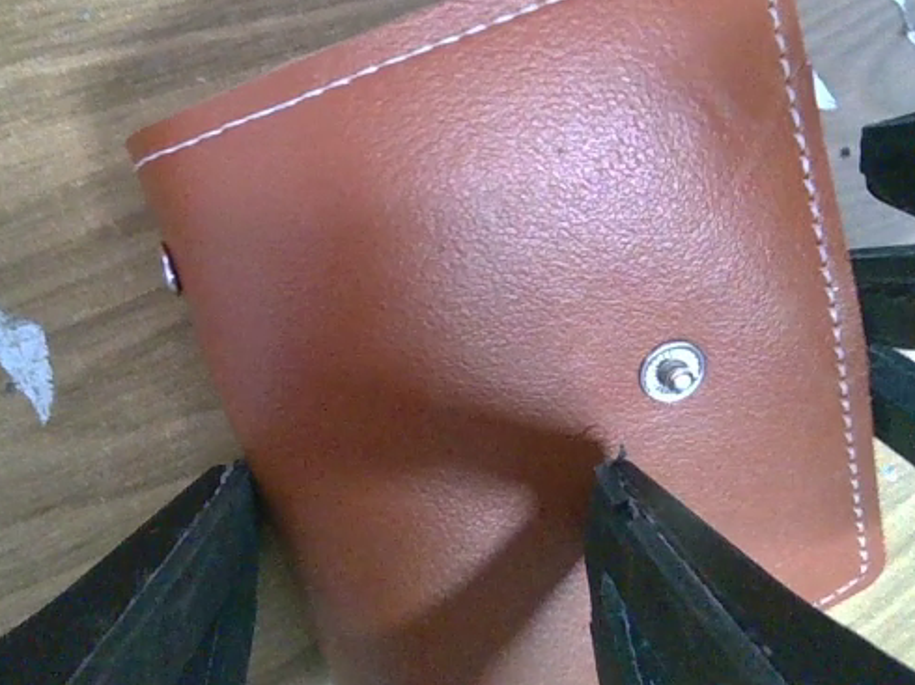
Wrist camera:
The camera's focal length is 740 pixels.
(1) What's the horizontal offset of the closed card holder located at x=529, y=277 from the tool tip in this view, in cm?
Solution: right by 1.2
(2) Tell me how far into the scene the closed card holder sits, measured from the camera. I need it in cm. Leave out the unit.
Solution: 8.4
